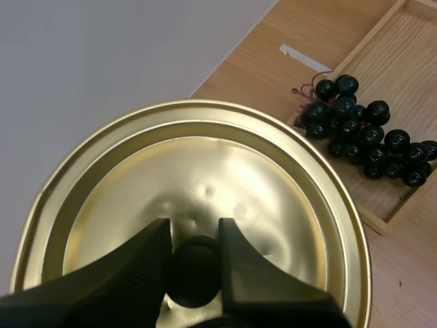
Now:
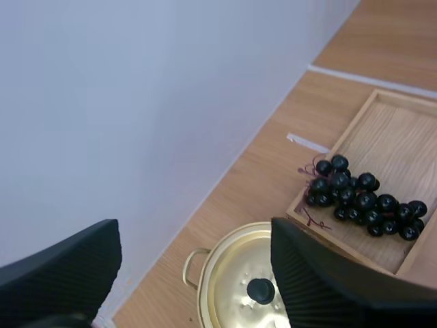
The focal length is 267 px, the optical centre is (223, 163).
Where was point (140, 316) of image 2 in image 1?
hidden
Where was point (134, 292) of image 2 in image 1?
hidden
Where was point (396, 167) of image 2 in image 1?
[410, 98]
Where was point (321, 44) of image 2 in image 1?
out of view
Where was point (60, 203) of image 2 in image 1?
out of view
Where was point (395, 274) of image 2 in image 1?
[386, 222]
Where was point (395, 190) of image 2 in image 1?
[403, 126]
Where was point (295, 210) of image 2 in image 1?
hidden
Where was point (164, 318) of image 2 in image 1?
hidden
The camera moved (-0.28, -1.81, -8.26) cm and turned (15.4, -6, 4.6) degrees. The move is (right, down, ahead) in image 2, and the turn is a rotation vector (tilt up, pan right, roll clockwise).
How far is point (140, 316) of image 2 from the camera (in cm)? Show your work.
Same point in image 1: hidden, so can't triangulate
Depth: about 41.5 cm
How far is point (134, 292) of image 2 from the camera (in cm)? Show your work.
Same point in image 1: hidden, so can't triangulate
Depth: about 43.8 cm
